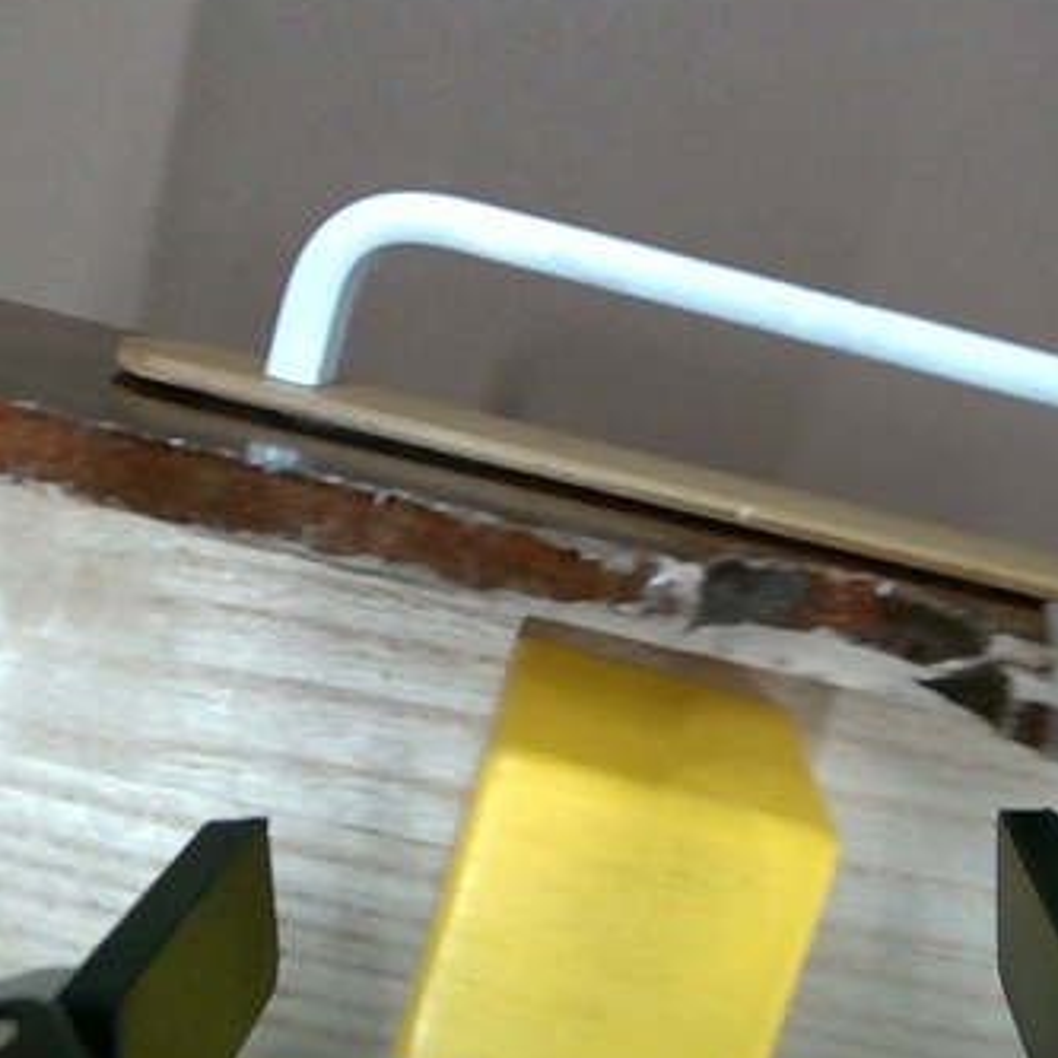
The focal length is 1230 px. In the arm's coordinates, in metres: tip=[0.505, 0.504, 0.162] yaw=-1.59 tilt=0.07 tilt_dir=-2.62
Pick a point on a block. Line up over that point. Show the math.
Block: at (621, 894)
Where the gripper would land: (635, 837)
Offset right in the image ≈ -0.002 m
Offset up in the image ≈ -0.006 m
Image right, in the arm's axes = (cos(yaw), sin(yaw)) = (cos(-1.59), sin(-1.59)) = (-0.019, -1.000)
Image up, in the arm's axes = (-sin(yaw), cos(yaw)) = (1.000, -0.019)
Move = offset right × image right + offset up × image up = -0.002 × (-0.019, -1.000) + (-0.006) × (1.000, -0.019) = (-0.006, 0.002) m
Goal = tip + move = (0.505, 0.504) + (-0.006, 0.002) = (0.499, 0.506) m
Length of the move = √((-0.006)² + 0.002²) = 0.006 m
Lined up to begin with (within 0.02 m)? 0.006 < 0.02, so yes
